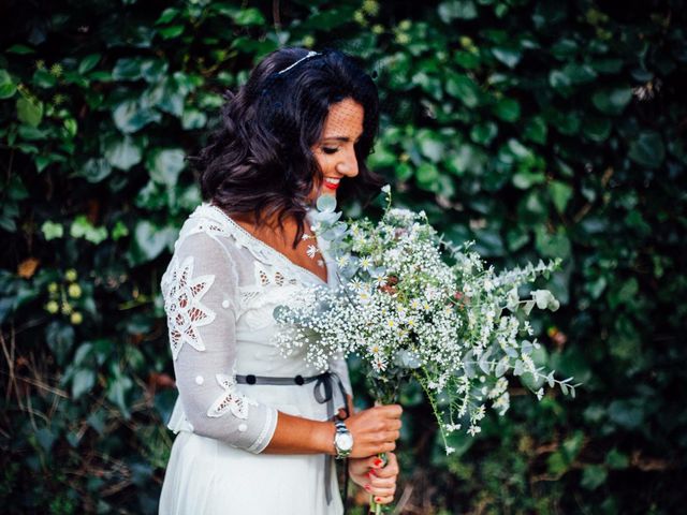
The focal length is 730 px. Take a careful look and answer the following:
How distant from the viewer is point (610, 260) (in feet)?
9.92

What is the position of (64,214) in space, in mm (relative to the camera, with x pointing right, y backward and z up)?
(-1093, -2879, 171)

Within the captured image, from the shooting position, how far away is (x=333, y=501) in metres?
2.04

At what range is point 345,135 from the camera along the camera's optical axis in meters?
1.86

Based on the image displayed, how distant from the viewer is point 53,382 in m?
2.98

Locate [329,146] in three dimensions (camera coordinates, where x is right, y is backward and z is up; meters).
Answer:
(-0.04, -1.86, 0.28)

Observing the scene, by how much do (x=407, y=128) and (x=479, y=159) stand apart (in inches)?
12.3

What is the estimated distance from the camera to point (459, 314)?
173cm

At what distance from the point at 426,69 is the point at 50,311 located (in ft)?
5.64

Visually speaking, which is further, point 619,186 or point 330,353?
point 619,186

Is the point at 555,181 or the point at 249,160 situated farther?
the point at 555,181

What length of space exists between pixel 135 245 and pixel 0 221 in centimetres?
50

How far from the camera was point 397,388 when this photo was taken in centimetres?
186

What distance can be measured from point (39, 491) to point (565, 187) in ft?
8.05

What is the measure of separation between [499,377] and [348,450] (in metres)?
0.40

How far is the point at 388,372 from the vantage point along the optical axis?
1.80 metres

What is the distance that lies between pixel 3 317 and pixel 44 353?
260mm

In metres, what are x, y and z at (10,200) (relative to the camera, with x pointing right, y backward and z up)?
(-1.25, -2.75, 0.22)

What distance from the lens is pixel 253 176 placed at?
1833mm

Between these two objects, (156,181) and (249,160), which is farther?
(156,181)

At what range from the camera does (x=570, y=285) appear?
3090mm
